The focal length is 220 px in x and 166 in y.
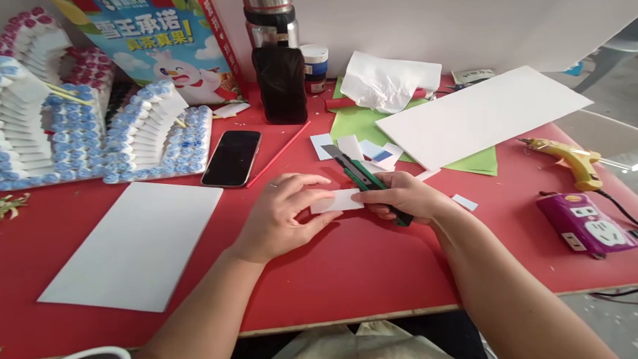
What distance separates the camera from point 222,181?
2.167 feet

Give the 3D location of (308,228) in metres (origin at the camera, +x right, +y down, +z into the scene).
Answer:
(-0.011, 0.074, 0.271)

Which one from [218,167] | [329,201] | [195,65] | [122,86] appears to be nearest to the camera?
[329,201]

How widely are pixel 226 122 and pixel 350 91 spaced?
0.847ft

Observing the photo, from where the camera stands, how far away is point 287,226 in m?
0.255

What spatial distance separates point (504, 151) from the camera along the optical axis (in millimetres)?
392

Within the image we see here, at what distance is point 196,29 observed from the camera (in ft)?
0.965

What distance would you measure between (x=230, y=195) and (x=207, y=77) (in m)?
0.276

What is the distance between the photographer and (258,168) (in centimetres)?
38.0

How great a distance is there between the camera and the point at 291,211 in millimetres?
252

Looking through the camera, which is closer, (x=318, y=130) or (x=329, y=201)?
(x=329, y=201)

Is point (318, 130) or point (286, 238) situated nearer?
point (286, 238)

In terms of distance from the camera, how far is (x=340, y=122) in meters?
0.437

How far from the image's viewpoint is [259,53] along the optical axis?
13.12 inches

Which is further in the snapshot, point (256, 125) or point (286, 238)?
point (256, 125)

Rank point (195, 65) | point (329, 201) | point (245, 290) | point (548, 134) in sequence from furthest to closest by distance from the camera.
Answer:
1. point (548, 134)
2. point (195, 65)
3. point (329, 201)
4. point (245, 290)

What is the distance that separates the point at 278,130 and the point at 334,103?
138 millimetres

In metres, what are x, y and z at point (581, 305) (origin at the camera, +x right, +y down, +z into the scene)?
(1.033, 0.654, 0.924)

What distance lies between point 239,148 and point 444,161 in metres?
0.542

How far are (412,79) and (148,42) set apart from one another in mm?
458

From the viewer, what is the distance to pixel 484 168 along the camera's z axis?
371 millimetres

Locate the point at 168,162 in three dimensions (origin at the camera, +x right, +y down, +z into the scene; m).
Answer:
(-0.240, -0.036, 0.365)

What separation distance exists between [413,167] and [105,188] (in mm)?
501
